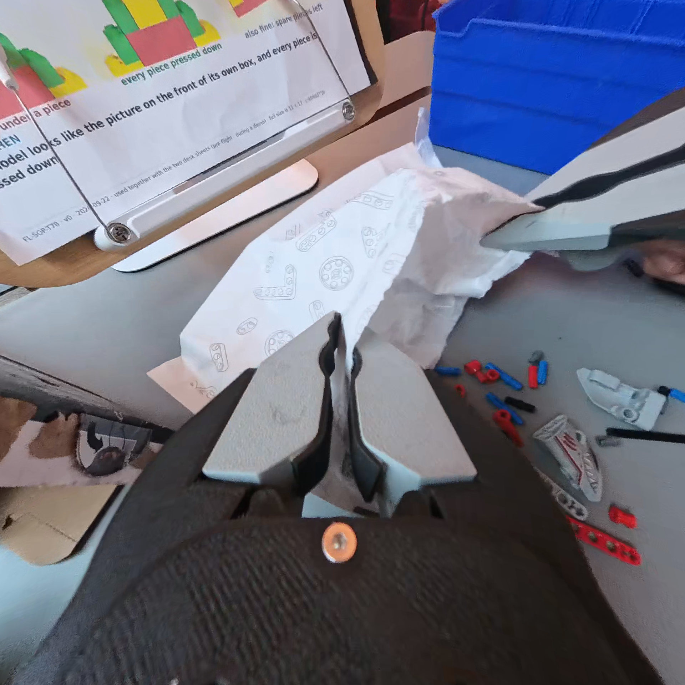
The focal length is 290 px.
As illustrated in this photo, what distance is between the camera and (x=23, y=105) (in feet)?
0.486

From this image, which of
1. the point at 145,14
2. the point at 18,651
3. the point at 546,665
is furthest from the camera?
the point at 145,14

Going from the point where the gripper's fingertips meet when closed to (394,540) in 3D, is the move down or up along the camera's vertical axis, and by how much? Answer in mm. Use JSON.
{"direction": "down", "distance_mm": 49}

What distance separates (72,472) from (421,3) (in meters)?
2.825

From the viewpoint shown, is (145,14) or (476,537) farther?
(145,14)

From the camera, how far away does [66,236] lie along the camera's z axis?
0.167 meters

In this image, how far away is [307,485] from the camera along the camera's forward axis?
0.074 metres

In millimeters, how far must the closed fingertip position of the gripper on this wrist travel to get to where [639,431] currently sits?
185

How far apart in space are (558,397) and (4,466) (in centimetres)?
25.5

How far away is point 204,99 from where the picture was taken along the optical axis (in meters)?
0.186

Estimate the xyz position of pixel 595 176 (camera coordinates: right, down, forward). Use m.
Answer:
(0.133, -0.087, 0.151)

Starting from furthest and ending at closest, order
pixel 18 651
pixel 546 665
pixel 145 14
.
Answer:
pixel 145 14 → pixel 18 651 → pixel 546 665

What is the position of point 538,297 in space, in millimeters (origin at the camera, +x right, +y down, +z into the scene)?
(150, -35, 220)

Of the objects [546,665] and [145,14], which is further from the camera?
[145,14]

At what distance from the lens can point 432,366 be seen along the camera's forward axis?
194 millimetres

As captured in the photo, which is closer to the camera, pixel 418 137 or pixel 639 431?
pixel 639 431

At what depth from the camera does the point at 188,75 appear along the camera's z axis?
18.0cm

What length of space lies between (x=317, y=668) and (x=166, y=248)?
312 mm

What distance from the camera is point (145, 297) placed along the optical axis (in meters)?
0.247

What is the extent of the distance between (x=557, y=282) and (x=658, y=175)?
9.8 centimetres

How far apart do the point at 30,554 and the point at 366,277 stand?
235mm

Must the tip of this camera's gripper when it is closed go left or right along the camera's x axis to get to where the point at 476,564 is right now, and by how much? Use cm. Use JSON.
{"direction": "right", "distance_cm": 2.2}

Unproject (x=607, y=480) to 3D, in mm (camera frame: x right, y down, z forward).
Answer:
(147, 76, 159)

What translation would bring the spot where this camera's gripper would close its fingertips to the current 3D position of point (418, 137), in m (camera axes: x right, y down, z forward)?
(0.056, -0.136, 0.059)

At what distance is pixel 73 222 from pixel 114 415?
127 mm

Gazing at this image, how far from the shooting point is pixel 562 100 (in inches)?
9.34

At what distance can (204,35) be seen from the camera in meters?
0.180
